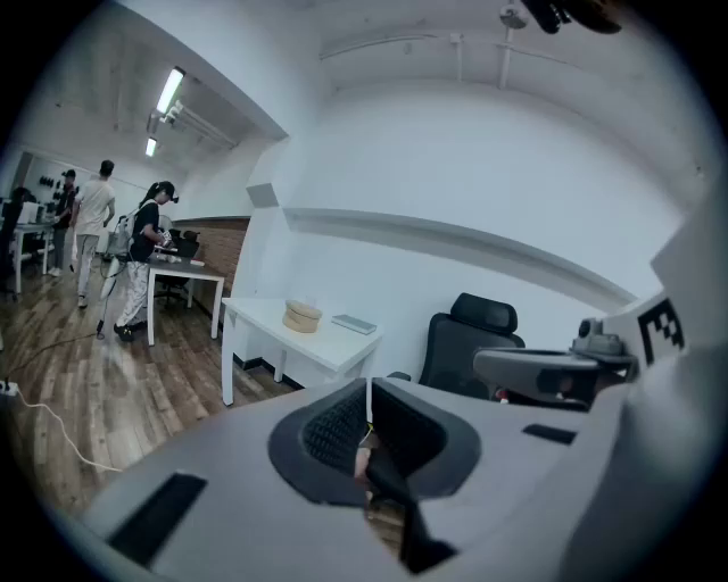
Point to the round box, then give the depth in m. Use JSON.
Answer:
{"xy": [303, 316], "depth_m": 0.702}

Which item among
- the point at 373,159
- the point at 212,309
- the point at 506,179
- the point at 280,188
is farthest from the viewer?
the point at 212,309

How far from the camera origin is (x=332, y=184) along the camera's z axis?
3.658 ft

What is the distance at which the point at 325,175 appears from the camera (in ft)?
3.766

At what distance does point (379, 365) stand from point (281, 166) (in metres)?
1.702

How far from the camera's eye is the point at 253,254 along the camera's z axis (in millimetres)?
1326

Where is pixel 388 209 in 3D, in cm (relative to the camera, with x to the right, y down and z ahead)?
(13.1, -48.1, 95.7)

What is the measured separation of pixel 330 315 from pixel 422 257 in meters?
0.744

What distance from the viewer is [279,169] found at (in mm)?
1126

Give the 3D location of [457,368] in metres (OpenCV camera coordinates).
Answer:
(0.469, 0.403, 0.775)

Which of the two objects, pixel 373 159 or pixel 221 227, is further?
pixel 221 227

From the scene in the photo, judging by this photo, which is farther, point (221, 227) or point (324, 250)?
point (221, 227)

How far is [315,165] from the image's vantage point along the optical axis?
1197 millimetres

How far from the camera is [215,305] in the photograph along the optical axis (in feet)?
4.997

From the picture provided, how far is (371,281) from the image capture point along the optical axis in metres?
1.135

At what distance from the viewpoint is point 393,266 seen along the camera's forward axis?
1.089m

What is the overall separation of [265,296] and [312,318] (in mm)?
905

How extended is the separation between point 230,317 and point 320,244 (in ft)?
2.664
